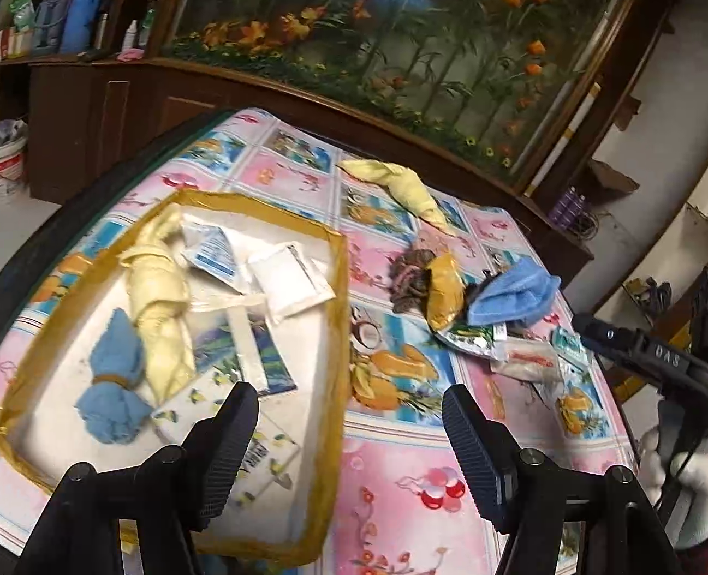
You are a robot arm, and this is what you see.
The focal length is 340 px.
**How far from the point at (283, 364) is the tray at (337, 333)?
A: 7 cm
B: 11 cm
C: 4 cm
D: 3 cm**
C: 4 cm

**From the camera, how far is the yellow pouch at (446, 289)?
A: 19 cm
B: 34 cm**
B: 34 cm

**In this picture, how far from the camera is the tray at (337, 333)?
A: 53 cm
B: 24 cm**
B: 24 cm

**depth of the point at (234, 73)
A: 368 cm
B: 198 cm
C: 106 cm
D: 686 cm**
C: 106 cm

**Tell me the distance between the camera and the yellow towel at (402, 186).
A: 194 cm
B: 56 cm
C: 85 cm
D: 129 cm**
B: 56 cm

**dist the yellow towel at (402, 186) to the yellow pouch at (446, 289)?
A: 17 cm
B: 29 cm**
B: 29 cm

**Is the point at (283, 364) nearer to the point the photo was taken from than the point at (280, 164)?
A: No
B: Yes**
B: Yes

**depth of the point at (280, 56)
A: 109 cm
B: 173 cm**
A: 109 cm

